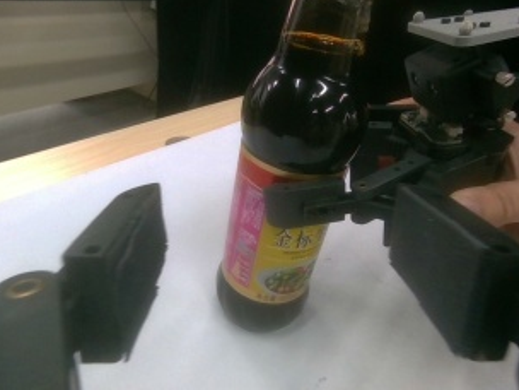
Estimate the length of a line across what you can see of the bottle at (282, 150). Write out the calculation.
Actual span ≈ 5.4 cm
Edges: (241, 144), (349, 160)
Span in pixels = √((349 - 241)² + (160 - 144)²) = 109 px
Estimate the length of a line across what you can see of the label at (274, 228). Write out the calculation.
Actual span ≈ 5.5 cm
Edges: (228, 221), (323, 236)
Span in pixels = √((323 - 228)² + (236 - 221)²) = 96 px
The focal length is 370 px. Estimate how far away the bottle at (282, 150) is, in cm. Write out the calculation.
Depth = focal length · actual span / span in pixels = 370 · 5.4 / 109 = 18.3 cm
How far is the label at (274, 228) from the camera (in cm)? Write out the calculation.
Depth = focal length · actual span / span in pixels = 370 · 5.5 / 96 = 21.2 cm
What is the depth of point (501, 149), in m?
0.179
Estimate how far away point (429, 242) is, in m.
0.082
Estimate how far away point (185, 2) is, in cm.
131.1
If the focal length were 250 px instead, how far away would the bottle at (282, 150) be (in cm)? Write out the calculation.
Depth = focal length · actual span / span in pixels = 250 · 5.4 / 109 = 12.4 cm
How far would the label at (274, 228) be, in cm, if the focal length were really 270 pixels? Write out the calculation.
Depth = focal length · actual span / span in pixels = 270 · 5.5 / 96 = 15.5 cm
